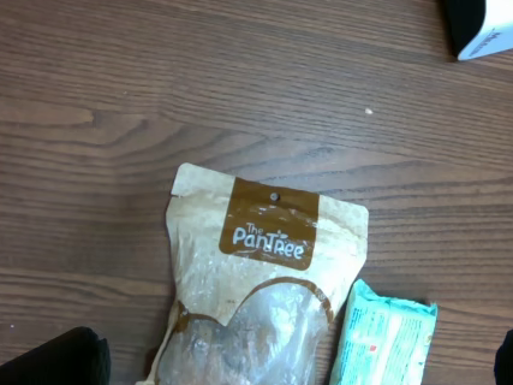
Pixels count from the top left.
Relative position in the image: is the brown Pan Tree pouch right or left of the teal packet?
left
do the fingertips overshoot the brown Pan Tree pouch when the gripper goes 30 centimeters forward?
yes
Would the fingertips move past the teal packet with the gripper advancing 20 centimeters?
yes
